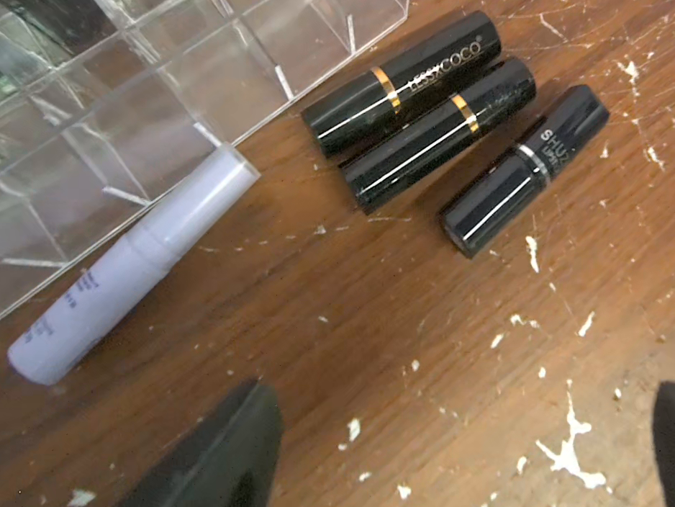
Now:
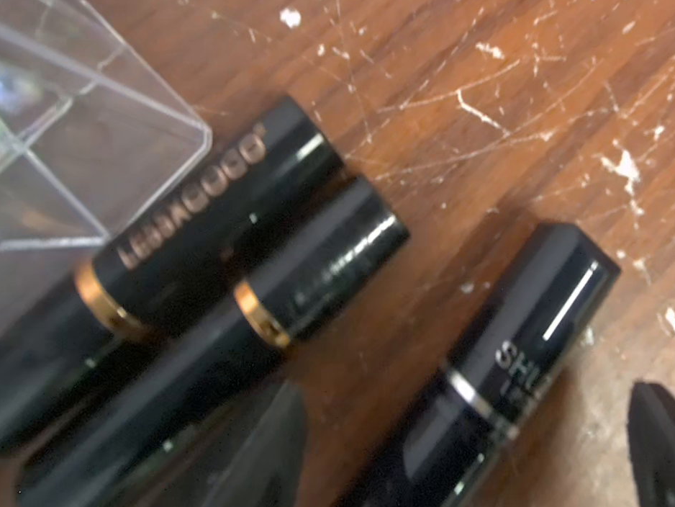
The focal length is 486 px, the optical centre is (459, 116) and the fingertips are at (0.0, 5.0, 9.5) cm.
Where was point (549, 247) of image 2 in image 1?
[575, 95]
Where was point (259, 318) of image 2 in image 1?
[466, 114]
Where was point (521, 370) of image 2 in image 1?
[554, 143]
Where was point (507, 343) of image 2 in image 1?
[549, 131]
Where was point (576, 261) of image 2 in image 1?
[589, 104]
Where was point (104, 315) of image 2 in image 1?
[387, 91]
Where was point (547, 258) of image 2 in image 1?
[573, 100]
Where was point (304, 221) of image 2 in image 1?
[487, 72]
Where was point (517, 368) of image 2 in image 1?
[551, 141]
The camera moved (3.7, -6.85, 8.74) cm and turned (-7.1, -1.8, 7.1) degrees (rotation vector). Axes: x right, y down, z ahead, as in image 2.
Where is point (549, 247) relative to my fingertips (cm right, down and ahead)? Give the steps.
Same point in image 1: (575, 95)
Lens distortion: small
With the camera's turn undone = (575, 95) rotated by (7.1, 1.8, -7.1) degrees = (586, 18)
Shift in y = 18 - 247 = -229 px
Pixels from centre = 18 - 116 = -98 px
Depth = (focal length * move down - pixels from centre * move ahead) / shift = (486 * (-6.85) - (-98) * 8.74) / (-229) = (-3329.1 - (-856.52)) / (-229) = -2472.58 / (-229) = 10.8 cm
Right of the camera: about 2.0 cm
Down from the camera: about 2.7 cm
From the fingertips = (right, down, depth) - fingertips = (2.0, 2.7, 10.8) - (0.0, 5.0, 9.5) = (2.0, -2.3, 1.3) cm
Between the fingers? no
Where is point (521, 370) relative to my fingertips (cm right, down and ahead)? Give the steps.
Same point in image 1: (554, 143)
Lens distortion: small
With the camera's turn undone = (554, 143) rotated by (7.1, 1.8, -7.1) degrees = (569, 70)
Shift in y = 70 - 370 = -300 px
Pixels from centre = 70 - 116 = -46 px
Depth = (focal length * move down - pixels from centre * move ahead) / shift = (486 * (-6.85) - (-46) * 8.74) / (-300) = (-3329.1 - (-402.04)) / (-300) = -2927.06 / (-300) = 9.8 cm
Right of the camera: about 1.2 cm
Down from the camera: about 4.7 cm
From the fingertips = (right, down, depth) - fingertips = (1.2, 4.7, 9.8) - (0.0, 5.0, 9.5) = (1.2, -0.3, 0.3) cm
Between the fingers? yes
